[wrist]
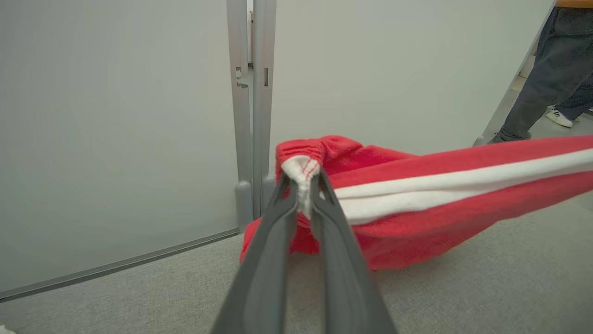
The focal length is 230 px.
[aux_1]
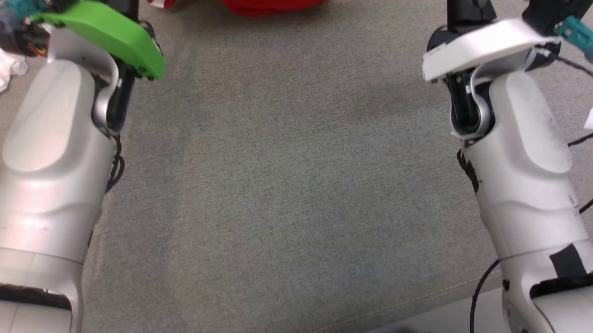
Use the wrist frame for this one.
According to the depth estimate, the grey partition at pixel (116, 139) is 382 mm from the camera.
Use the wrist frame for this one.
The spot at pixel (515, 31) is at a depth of 640 mm.
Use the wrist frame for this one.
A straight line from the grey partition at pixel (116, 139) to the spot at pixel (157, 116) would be 81 mm long.
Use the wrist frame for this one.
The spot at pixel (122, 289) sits 219 mm from the camera.
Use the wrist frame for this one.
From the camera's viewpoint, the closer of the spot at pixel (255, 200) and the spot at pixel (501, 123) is the spot at pixel (255, 200).
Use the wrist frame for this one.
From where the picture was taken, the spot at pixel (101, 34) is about 306 mm away.
